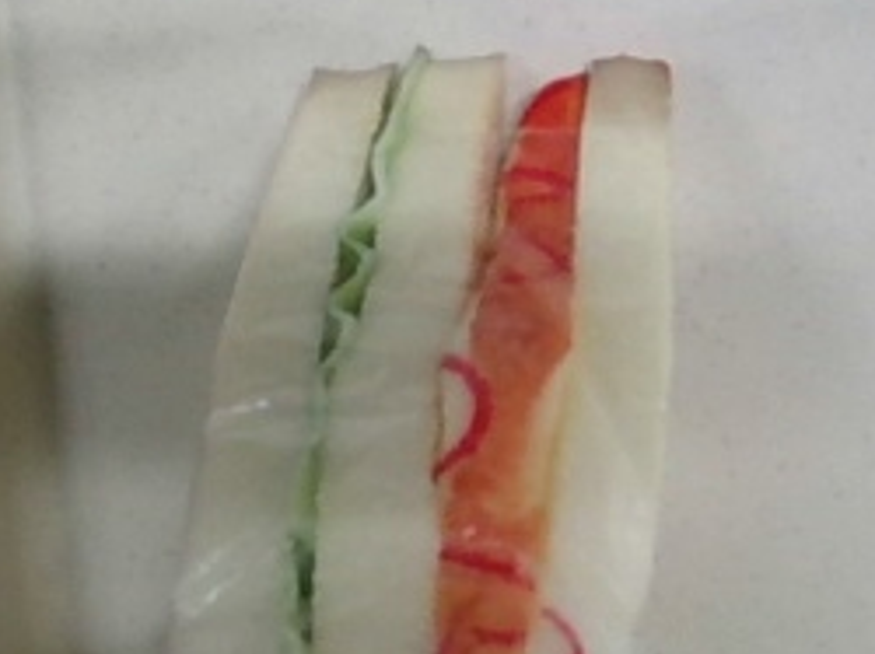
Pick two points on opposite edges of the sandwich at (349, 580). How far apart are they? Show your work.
True size ≈ 4.5 cm
Opposite edges: (188, 560), (640, 617)
Apparent size = √((640 - 188)² + (617 - 560)²) = 456 px
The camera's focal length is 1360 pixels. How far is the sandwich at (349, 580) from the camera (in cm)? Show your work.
Depth = focal length · true size / apparent size = 1360 · 4.5 / 456 = 13.4 cm
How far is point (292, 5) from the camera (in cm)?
18.9
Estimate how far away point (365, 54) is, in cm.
19.0
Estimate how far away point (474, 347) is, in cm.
14.3
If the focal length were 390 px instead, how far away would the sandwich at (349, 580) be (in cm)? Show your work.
Depth = focal length · true size / apparent size = 390 · 4.5 / 456 = 3.8 cm
